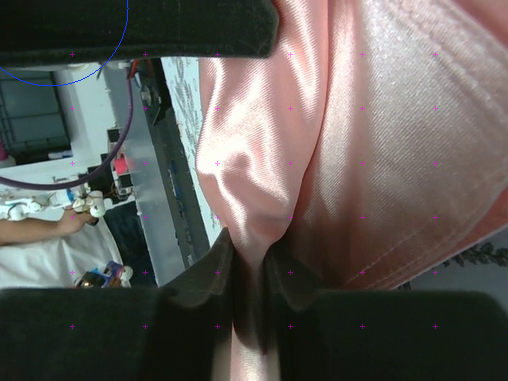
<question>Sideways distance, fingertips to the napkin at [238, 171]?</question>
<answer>left 0.004m</answer>
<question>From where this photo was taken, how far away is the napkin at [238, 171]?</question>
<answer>approximately 0.104m</answer>
